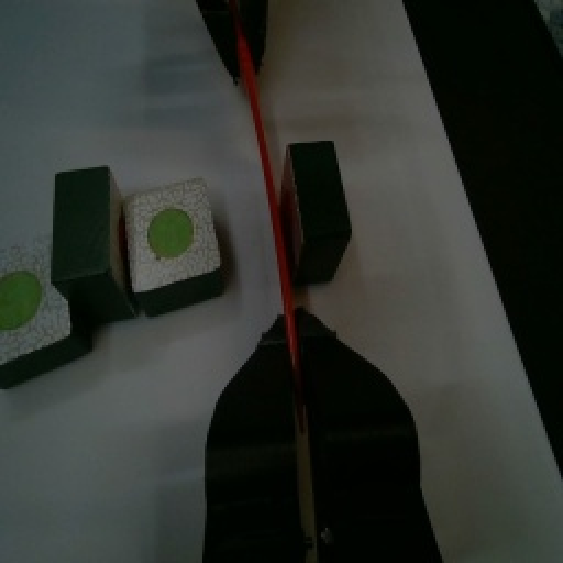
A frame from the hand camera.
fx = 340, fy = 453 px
[request] Checking: how far is the surface at <14, 317> from my camera right now? A rough figure will do.
[reply] 11 cm
[request] Which of these is closer to the viewer: the surface at <451, 341> or the surface at <78, 451>?
[reply] The surface at <78, 451>
[request] Taking 20 cm as the threshold, is the surface at <166, 260> beyond it from the camera?
[reply] No
[request] Tell me the distance from the camera to the surface at <425, 337>. A rough figure will do.
[reply] 14 cm
[request] Determine whether the surface at <7, 418> is positioned at a distance of less than 20 cm from the camera.
[reply] Yes
[request] How much distance lies between the surface at <14, 317> and the surface at <166, 260>, point to point? A rough figure will do.
[reply] 5 cm
